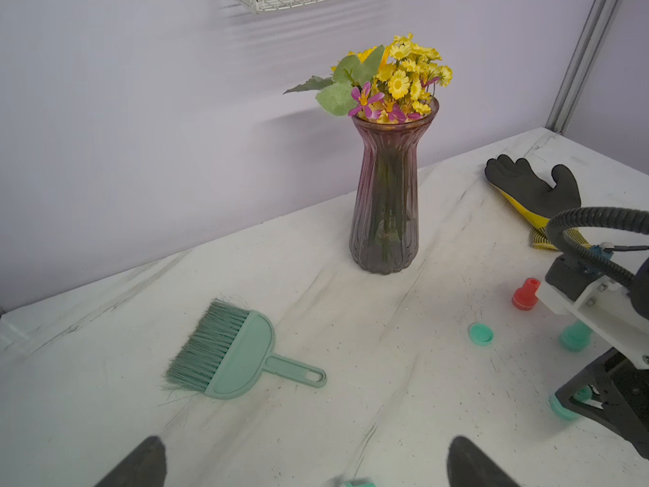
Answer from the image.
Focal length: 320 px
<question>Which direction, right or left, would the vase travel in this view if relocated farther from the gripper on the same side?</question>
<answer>Right.</answer>
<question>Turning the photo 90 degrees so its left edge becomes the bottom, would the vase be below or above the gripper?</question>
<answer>Above.</answer>
